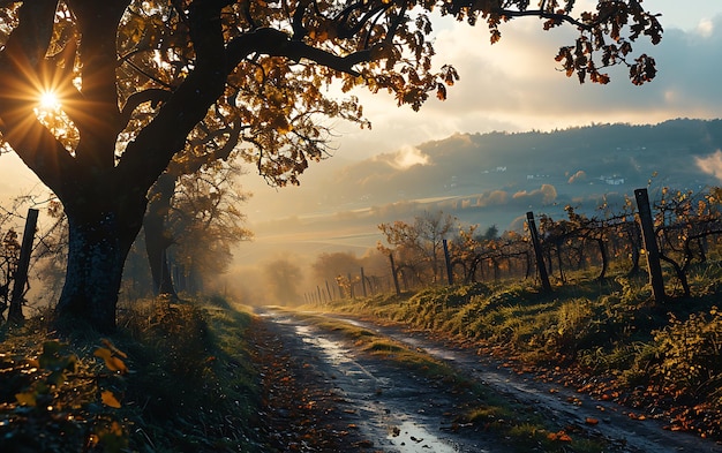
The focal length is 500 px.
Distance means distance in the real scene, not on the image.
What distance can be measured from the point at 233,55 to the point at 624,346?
31.9 feet

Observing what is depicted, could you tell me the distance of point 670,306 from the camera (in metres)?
11.6

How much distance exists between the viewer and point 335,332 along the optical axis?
66.6 ft

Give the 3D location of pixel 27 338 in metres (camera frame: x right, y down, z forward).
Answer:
(-4.16, 1.39, 6.20)

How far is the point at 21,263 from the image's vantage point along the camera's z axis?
425 inches

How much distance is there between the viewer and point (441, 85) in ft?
31.7

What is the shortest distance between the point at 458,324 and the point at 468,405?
907cm

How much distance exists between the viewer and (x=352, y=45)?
41.8 feet

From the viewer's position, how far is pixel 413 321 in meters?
22.3

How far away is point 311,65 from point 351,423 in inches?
350

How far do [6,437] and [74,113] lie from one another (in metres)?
7.88

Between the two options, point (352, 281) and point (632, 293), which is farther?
point (352, 281)

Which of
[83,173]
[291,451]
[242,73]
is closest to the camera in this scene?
[291,451]

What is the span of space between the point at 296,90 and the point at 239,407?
32.0 ft

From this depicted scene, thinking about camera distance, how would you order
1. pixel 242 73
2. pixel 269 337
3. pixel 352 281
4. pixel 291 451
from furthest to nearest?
pixel 352 281, pixel 269 337, pixel 242 73, pixel 291 451

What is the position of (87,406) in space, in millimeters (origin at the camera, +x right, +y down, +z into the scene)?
(-1948, 1280, 3535)

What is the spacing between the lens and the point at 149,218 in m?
23.8

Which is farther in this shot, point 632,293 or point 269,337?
point 269,337

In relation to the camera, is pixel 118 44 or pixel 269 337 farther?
pixel 269 337

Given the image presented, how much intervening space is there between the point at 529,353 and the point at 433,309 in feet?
28.8

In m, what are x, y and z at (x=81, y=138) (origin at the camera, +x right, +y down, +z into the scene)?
(-4.81, -1.51, 8.54)

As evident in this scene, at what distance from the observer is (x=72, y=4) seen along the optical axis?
328 inches

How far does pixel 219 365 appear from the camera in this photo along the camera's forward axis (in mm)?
10414
